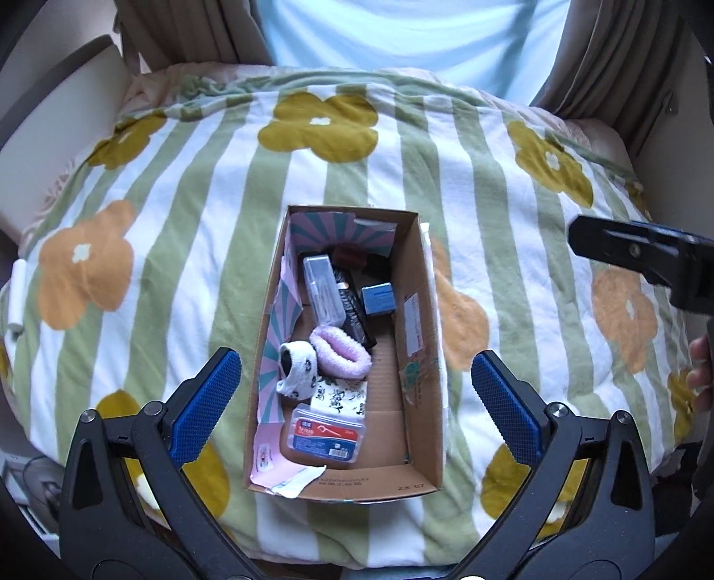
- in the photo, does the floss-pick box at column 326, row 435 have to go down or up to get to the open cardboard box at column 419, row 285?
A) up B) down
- A
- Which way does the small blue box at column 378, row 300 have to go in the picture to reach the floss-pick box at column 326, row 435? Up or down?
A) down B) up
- A
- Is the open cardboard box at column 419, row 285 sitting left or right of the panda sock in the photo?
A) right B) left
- A
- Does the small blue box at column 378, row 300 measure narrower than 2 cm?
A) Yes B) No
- B
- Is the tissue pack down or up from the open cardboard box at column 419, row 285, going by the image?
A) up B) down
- B
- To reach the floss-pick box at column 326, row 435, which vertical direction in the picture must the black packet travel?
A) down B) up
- A
